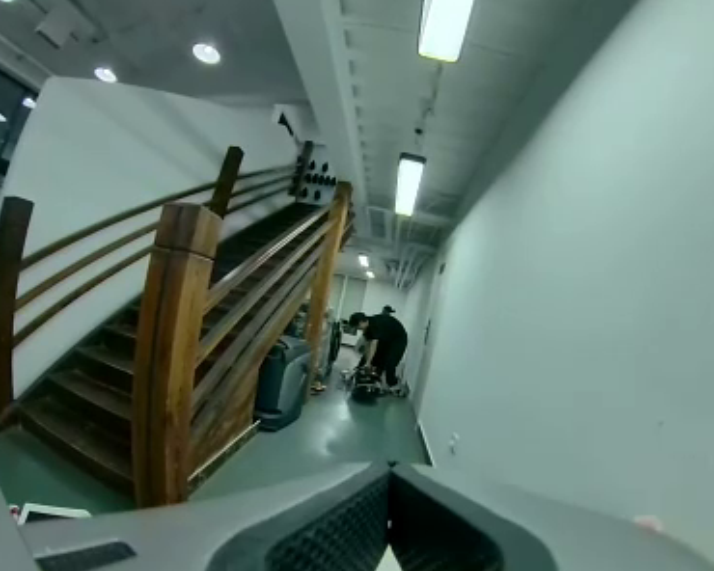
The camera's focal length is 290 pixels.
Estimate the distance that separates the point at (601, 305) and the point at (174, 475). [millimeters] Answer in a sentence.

The actual distance between the point at (601, 305) and the point at (174, 475) is close to 1551 millimeters.

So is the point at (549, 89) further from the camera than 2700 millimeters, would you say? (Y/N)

N

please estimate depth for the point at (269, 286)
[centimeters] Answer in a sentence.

The range from the camera to the point at (269, 286) is 182.3 centimeters.

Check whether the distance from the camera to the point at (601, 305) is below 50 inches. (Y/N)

Y

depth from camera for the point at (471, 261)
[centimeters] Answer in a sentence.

Along the camera's viewing axis, the point at (471, 261) is 219.7 centimeters out.

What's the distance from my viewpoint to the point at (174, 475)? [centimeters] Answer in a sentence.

The point at (174, 475) sits 89.4 centimeters from the camera.

